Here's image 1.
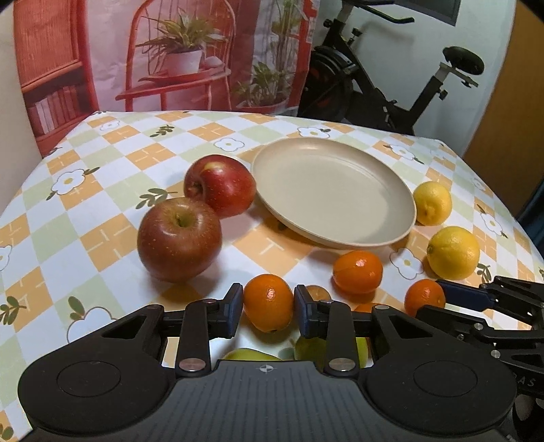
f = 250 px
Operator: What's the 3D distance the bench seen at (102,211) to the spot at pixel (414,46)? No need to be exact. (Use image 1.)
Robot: In the real scene, the bench seen at (102,211) and the spot at pixel (414,46) are separated by 159 cm, point to point.
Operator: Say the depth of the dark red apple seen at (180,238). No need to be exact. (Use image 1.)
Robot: The estimated depth of the dark red apple seen at (180,238) from the camera is 16 cm.
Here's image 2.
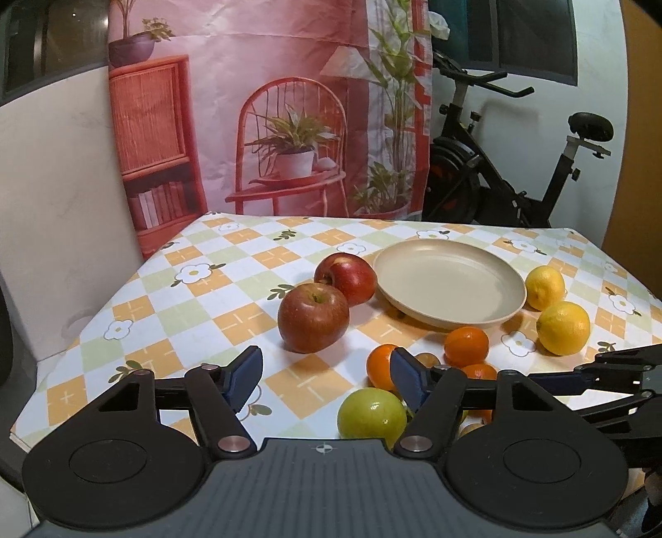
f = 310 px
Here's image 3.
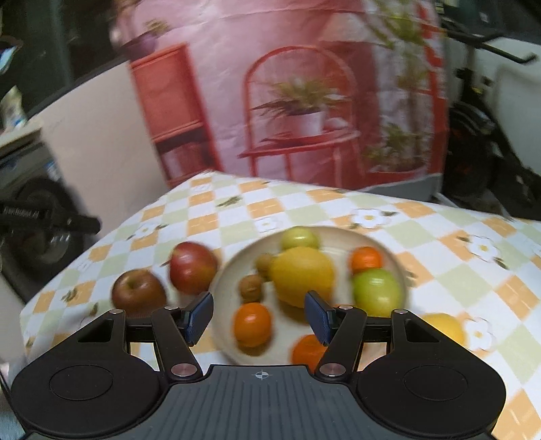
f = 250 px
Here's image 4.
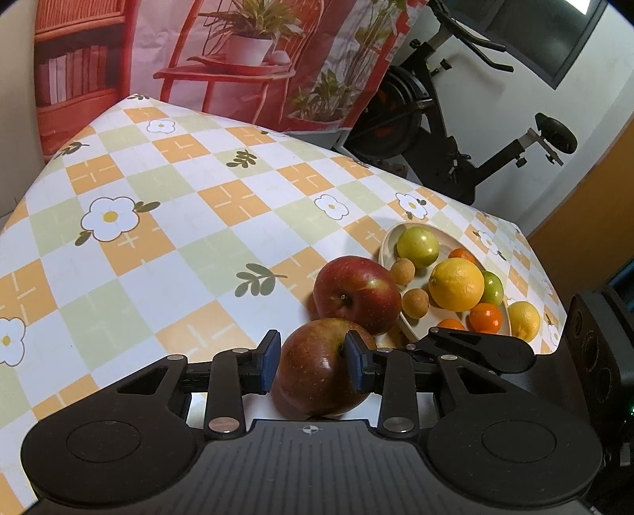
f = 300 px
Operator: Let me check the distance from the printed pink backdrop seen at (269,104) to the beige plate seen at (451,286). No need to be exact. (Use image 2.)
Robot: In the real scene, the printed pink backdrop seen at (269,104) and the beige plate seen at (451,286) are separated by 76 cm, point to point.
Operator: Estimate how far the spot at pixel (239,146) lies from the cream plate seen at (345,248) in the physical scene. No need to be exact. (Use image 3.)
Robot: Measured point to point, the cream plate seen at (345,248) and the spot at pixel (239,146) are 66 cm apart.
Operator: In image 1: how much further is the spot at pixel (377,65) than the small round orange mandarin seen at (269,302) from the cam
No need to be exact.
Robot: Subtracting the depth of the small round orange mandarin seen at (269,302) from that of the spot at pixel (377,65) gives 102 cm.
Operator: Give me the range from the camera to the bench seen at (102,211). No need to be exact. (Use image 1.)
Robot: The scene depth at the bench seen at (102,211) is 24 cm.
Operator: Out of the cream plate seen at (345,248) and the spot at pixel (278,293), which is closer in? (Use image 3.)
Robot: The cream plate seen at (345,248) and the spot at pixel (278,293) differ in depth, and the closer of them is the spot at pixel (278,293).
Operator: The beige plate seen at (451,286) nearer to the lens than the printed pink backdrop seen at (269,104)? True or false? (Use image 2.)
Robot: true
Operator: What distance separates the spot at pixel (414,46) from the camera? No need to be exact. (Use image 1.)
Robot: From the lens, the spot at pixel (414,46) is about 95 cm away.
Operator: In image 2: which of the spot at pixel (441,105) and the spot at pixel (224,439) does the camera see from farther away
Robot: Of the spot at pixel (441,105) and the spot at pixel (224,439), the more remote from the camera is the spot at pixel (441,105).
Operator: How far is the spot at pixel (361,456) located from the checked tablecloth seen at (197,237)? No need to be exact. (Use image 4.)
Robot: The checked tablecloth seen at (197,237) lies at a distance from the spot at pixel (361,456) of about 23 cm.
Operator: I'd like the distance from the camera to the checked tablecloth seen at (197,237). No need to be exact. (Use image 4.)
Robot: The checked tablecloth seen at (197,237) sits 24 cm from the camera.
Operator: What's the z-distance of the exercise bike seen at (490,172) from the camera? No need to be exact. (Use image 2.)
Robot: The distance between the camera and the exercise bike seen at (490,172) comes out to 121 cm.
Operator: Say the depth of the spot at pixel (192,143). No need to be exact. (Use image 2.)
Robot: Relative to the camera, the spot at pixel (192,143) sits at a depth of 72 cm.
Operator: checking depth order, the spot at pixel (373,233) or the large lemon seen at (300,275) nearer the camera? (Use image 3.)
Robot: Of the two, the spot at pixel (373,233) and the large lemon seen at (300,275), the one nearest the camera is the large lemon seen at (300,275).
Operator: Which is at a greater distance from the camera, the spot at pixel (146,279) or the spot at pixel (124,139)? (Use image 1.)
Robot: Checking the spot at pixel (146,279) against the spot at pixel (124,139), the farther from the camera turns out to be the spot at pixel (124,139).
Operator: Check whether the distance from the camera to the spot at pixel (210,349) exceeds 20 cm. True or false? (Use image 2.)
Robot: true
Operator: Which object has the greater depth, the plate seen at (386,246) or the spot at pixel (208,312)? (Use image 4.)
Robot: Of the plate seen at (386,246) and the spot at pixel (208,312), the camera is farther from the plate seen at (386,246).
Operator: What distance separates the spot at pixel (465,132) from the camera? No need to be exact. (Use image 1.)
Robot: By my estimate, the spot at pixel (465,132) is 103 cm from the camera.
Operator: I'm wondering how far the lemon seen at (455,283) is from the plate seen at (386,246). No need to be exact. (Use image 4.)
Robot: The straight-line distance between the plate seen at (386,246) and the lemon seen at (455,283) is 8 cm.
